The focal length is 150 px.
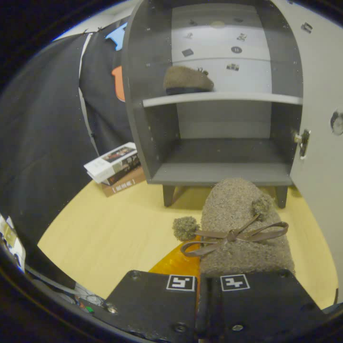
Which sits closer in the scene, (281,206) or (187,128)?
(281,206)

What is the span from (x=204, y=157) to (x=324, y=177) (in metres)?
0.318

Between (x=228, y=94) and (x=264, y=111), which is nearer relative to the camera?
(x=228, y=94)

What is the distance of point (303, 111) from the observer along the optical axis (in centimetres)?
17.8

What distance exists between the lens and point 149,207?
1.518ft

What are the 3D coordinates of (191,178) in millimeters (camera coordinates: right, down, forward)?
(46, 19, 348)

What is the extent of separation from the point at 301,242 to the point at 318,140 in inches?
10.66

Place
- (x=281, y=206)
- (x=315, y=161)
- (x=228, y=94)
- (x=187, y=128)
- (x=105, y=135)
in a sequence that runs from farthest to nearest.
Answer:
(x=105, y=135)
(x=187, y=128)
(x=281, y=206)
(x=228, y=94)
(x=315, y=161)

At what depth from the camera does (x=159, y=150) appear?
0.419 m

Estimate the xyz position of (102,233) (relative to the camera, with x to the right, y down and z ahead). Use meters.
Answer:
(-0.214, 0.201, 0.381)

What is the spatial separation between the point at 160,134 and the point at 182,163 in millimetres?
113

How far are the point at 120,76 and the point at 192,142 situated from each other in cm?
62.5

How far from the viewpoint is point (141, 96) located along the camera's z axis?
0.997 feet

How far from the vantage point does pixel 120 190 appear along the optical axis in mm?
569

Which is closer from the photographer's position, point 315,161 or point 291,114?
point 315,161

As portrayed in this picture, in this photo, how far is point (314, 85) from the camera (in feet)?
0.387

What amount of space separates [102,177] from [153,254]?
34.3 centimetres

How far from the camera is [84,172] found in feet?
3.029

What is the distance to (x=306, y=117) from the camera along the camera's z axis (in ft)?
0.573

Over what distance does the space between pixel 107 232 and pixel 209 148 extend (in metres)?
0.433

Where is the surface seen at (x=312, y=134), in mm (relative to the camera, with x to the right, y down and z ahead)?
(225, -74, 163)

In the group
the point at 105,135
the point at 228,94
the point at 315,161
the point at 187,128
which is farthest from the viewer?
the point at 105,135

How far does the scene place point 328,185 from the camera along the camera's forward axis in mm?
130
